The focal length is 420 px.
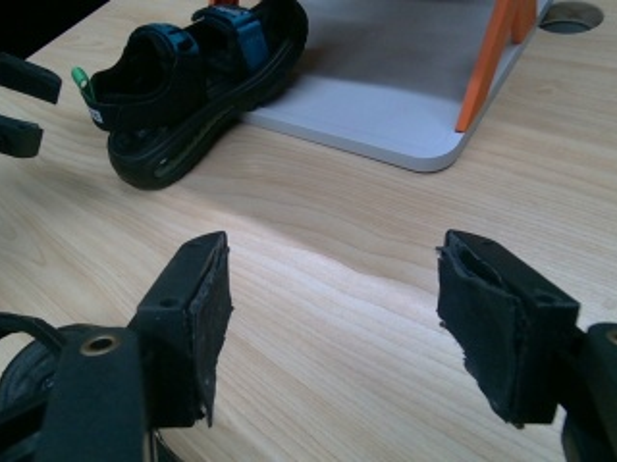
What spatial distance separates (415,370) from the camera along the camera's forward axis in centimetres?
20.7

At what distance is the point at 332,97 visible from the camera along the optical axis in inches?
12.97

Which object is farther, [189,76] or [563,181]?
[189,76]

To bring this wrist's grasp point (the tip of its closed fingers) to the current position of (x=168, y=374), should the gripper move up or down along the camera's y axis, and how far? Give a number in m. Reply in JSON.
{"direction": "down", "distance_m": 0.018}

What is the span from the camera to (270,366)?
0.729 feet

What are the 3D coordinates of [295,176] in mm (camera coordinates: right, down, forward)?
(-9, -39, 301)

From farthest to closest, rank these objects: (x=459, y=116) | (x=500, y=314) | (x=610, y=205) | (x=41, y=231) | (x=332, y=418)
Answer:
(x=41, y=231)
(x=459, y=116)
(x=610, y=205)
(x=332, y=418)
(x=500, y=314)

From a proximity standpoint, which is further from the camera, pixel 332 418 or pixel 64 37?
pixel 64 37

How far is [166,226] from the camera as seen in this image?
29.8 cm

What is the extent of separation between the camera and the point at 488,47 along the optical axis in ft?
0.832

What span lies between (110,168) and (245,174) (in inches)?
4.98

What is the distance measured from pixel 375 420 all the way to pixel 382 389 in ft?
0.049

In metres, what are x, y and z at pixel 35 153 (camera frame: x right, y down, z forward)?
(-0.180, -0.051, 0.271)

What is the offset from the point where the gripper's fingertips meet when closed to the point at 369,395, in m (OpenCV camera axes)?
(0.023, 0.074, 0.092)

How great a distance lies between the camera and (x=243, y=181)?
30.9 centimetres

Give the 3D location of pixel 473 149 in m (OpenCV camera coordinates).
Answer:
(0.110, -0.055, 0.283)

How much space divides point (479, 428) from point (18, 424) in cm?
18.3

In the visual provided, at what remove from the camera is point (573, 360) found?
69 mm

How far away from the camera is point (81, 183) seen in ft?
1.137

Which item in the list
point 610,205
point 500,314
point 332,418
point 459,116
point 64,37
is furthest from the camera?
point 64,37

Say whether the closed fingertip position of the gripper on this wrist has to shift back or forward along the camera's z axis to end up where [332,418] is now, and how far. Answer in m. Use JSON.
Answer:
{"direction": "forward", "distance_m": 0.089}

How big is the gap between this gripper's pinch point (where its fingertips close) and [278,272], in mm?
147

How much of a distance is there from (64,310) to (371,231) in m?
0.206

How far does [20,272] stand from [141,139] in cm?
13.2

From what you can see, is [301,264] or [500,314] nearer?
[500,314]

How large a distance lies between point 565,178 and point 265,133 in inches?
8.36

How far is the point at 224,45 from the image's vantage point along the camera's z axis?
1.040 ft
